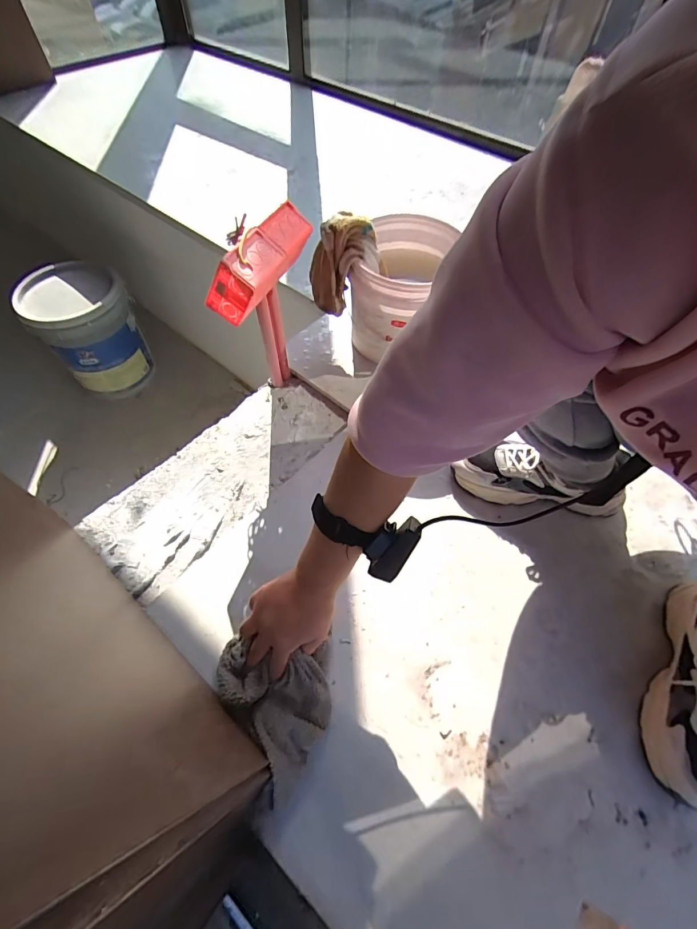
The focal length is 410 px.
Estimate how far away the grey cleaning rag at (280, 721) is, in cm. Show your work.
Edge pixels: (237, 635), (274, 808)
True size ≈ 20.4 cm
Size in the image = √((274 - 237)² + (808 - 635)²) = 177 px
Distance = focal length · true size / size in the image = 410 · 20.4 / 177 = 47.3 cm
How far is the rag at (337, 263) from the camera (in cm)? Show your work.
Edge pixels: (357, 215), (331, 315)
True size ≈ 18.2 cm
Size in the image = √((357 - 331)² + (315 - 215)²) = 103 px
Distance = focal length · true size / size in the image = 410 · 18.2 / 103 = 72.4 cm
